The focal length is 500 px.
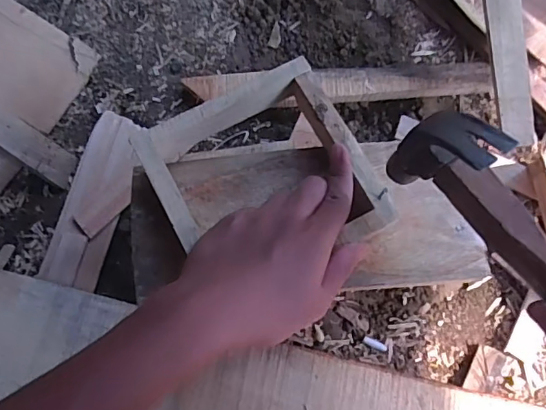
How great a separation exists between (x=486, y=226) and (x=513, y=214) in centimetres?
1.6

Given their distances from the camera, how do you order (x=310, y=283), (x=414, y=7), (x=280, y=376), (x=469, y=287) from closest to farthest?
(x=310, y=283)
(x=280, y=376)
(x=469, y=287)
(x=414, y=7)

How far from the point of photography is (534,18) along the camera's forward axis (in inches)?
20.89

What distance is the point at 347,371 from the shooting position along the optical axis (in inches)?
17.96

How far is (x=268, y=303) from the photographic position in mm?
314

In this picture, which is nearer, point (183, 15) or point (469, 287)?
point (469, 287)

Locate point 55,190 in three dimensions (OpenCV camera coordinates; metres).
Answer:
(-0.222, -0.015, 0.518)

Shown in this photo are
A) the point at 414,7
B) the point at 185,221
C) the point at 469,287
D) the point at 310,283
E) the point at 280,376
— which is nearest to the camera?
the point at 310,283

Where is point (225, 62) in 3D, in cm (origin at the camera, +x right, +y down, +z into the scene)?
(-5.2, -15.7, 55.7)

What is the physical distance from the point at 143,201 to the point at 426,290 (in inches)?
11.33

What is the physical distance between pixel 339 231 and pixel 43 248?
12.63 inches

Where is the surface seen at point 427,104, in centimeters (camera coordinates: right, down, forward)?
(16.5, -10.7, 53.9)

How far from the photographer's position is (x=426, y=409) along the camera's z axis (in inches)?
17.65

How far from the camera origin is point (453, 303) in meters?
0.495

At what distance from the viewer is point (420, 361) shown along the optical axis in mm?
480

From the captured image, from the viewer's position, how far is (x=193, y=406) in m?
0.442

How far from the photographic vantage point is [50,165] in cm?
50.8

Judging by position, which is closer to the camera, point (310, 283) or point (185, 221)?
point (310, 283)

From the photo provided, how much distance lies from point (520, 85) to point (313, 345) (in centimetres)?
30.7

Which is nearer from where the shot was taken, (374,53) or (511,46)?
(511,46)

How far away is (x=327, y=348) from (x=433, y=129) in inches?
11.07

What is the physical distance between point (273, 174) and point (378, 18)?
10.35 inches

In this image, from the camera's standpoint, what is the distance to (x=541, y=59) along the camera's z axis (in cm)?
52.2
